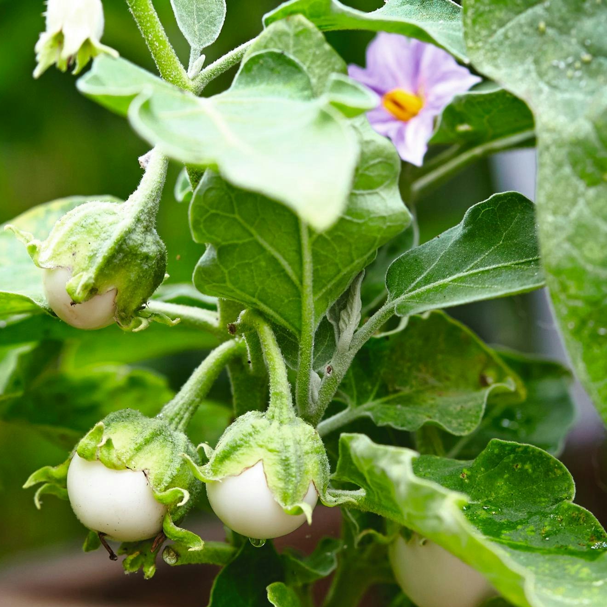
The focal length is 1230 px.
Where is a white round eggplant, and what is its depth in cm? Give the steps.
Position in the image: (438, 579)
Endpoints: (390, 547), (478, 606)
Size in the image = √((478 − 390)² + (606 − 547)²) = 106 px
Real size ≈ 3.5 cm
Distance from the camera = focal length × real size ÷ size in the image = 1230 × 3.5 ÷ 106 = 40.6 cm
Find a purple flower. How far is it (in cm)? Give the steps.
Position in the image: (409, 89)
Endpoints: (404, 37), (416, 165)
Size in the image = √((416 − 404)² + (165 − 37)²) = 129 px
Real size ≈ 5.0 cm
Distance from the camera = focal length × real size ÷ size in the image = 1230 × 5.0 ÷ 129 = 47.7 cm
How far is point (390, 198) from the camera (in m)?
0.351
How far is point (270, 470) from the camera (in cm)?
35.1
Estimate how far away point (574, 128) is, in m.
0.323
